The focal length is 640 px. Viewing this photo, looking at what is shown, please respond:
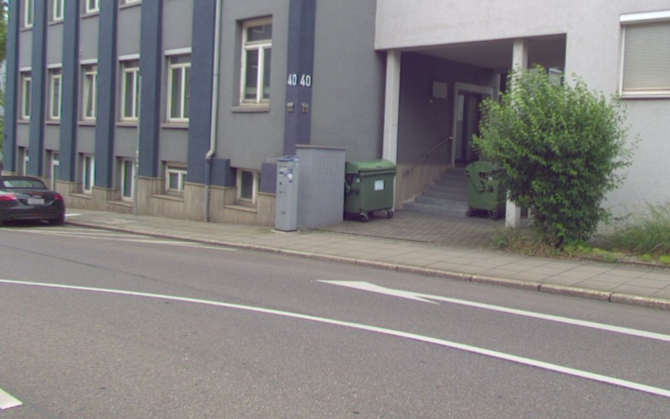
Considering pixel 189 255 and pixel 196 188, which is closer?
pixel 189 255

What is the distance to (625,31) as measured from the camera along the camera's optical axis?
11995 millimetres

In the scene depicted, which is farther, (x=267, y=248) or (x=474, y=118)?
(x=474, y=118)

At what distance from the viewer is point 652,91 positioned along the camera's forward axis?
38.4 ft

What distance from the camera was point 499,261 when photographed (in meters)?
10.2

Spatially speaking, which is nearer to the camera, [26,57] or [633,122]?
[633,122]

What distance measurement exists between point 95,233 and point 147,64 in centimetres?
587

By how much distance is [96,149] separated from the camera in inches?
889

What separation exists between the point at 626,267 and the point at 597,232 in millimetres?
1444

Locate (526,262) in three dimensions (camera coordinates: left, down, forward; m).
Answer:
(-3.04, 0.82, 9.95)

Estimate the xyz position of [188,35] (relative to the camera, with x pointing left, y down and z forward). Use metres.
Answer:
(4.20, -4.89, 18.47)

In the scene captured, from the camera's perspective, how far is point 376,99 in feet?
55.5

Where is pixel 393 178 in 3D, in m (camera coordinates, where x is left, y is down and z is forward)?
(-1.47, -0.75, 15.74)

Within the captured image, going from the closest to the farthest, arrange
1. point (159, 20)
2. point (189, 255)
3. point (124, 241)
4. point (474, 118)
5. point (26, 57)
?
point (189, 255) → point (124, 241) → point (159, 20) → point (474, 118) → point (26, 57)

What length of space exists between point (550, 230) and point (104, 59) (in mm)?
16848

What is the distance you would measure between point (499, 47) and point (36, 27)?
19.5 meters

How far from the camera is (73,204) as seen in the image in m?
23.9

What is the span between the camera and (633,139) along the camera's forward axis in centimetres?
1188

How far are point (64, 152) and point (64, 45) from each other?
3.91 m

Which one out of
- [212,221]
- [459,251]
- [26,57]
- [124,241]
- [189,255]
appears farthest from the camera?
[26,57]

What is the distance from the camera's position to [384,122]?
17241 millimetres

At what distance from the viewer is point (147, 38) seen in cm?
1989

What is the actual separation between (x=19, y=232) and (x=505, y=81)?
14.7m
